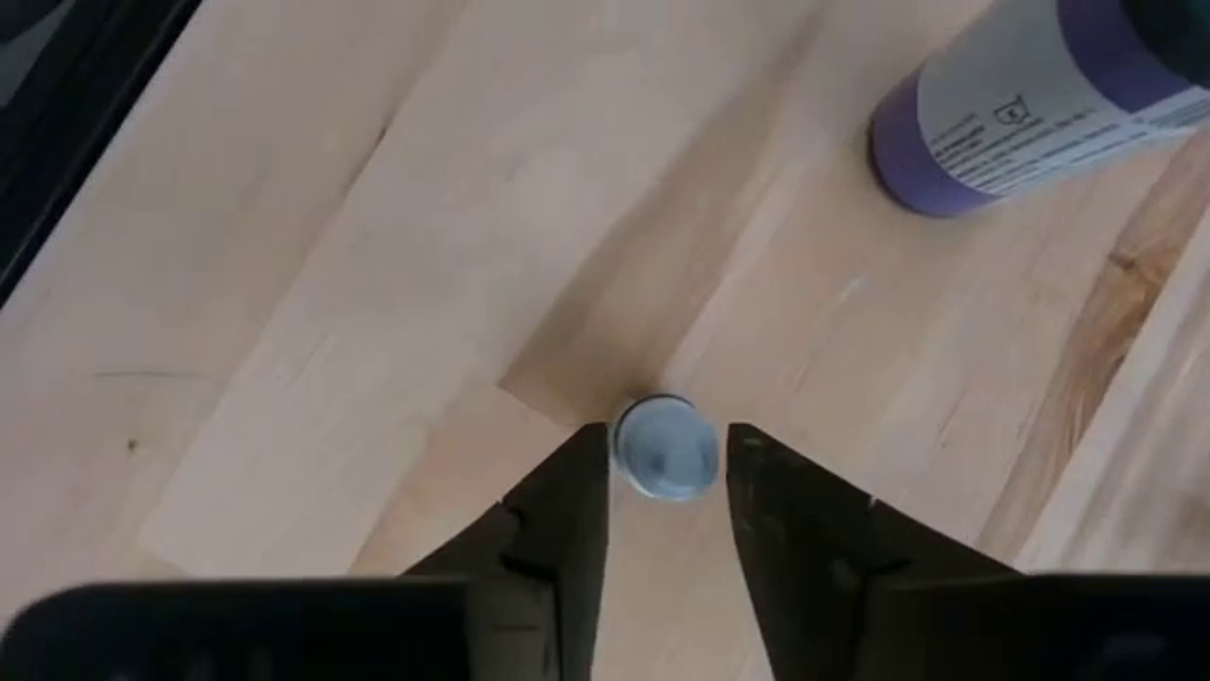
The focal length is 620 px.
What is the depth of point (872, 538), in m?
0.065
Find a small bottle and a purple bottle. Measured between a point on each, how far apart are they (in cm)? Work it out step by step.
Small bottle: at (664, 449), depth ~ 10.8 cm
Purple bottle: at (1031, 99), depth ~ 9.8 cm
Gap in the image plane ~ 8.2 cm
Depth gap = 10.8 - 9.8 = 1.0 cm
Distance = sqrt(gap in the image plane**2 + depth gap**2) = sqrt(8.2**2 + 1.0**2) = 8.3 cm
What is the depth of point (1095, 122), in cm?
9.1
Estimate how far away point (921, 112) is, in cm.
12.5
